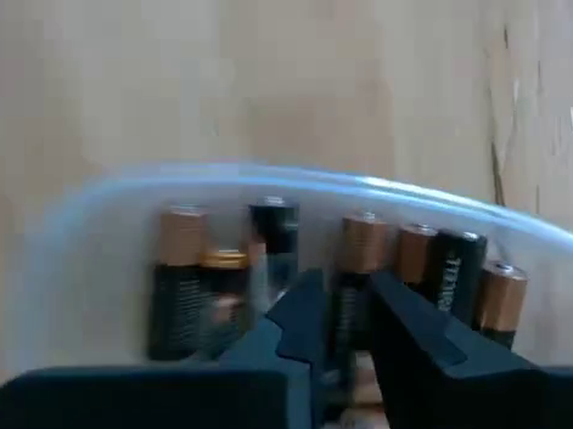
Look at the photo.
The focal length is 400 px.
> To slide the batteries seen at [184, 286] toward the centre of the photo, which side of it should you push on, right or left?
Left.
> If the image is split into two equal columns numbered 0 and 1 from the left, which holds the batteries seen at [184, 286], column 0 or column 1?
Column 0.
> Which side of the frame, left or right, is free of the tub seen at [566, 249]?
Left.
